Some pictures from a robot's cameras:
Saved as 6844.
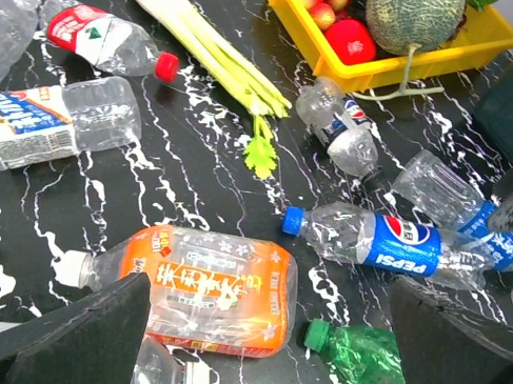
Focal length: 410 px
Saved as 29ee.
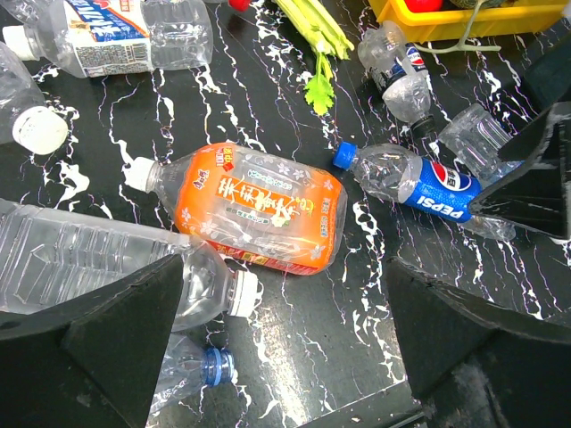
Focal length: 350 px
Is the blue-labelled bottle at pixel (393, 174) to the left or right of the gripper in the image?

right

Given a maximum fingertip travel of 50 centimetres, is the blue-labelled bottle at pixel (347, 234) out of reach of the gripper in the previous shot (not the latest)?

no

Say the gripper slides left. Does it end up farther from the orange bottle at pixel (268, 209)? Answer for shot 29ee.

no

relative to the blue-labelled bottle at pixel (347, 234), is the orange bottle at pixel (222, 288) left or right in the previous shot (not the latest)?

left

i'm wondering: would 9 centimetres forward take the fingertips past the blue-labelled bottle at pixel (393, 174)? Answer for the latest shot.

no

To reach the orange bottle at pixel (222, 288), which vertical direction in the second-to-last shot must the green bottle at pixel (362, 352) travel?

up

